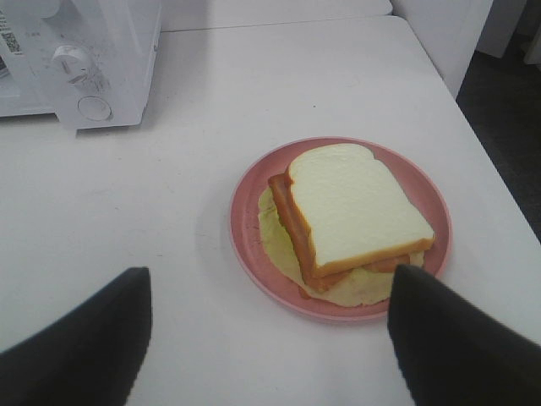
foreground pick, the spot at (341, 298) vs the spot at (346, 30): the spot at (341, 298)
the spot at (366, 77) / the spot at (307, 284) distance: 34.5 cm
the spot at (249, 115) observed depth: 54.6 cm
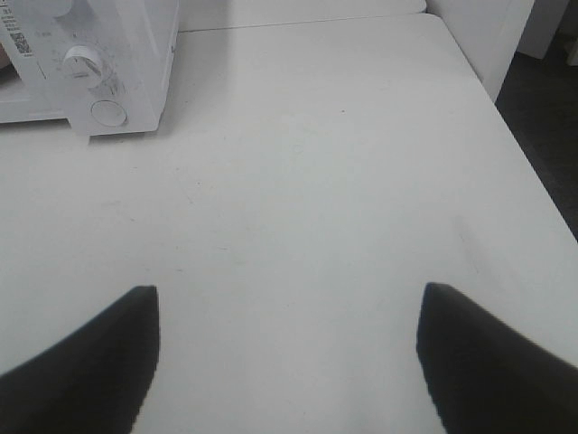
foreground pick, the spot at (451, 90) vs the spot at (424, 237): the spot at (424, 237)
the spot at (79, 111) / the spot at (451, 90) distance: 43.8 cm
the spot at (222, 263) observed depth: 41.7 cm
